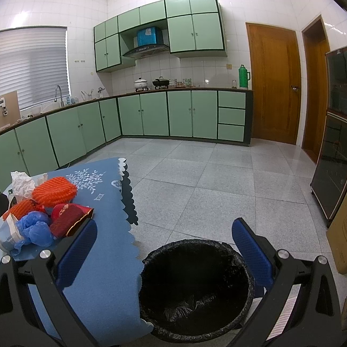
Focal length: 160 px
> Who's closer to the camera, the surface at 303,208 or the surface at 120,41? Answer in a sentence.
The surface at 303,208 is closest.
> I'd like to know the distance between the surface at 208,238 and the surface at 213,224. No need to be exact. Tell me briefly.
About 11 centimeters apart.
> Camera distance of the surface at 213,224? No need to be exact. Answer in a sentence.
It's roughly 93 centimeters from the lens.
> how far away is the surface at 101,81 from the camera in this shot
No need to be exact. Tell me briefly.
258 centimeters, roughly.
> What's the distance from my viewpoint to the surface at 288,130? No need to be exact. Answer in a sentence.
Its depth is about 214 centimeters.
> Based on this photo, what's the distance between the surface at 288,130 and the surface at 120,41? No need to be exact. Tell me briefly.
Roughly 317 centimeters.
